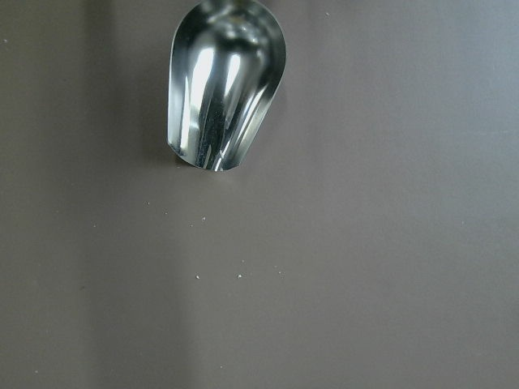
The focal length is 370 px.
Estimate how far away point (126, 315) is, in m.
0.350
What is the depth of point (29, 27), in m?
0.345
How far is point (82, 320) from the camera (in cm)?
34.8
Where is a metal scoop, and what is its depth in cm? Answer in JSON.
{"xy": [228, 52], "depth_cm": 32.9}
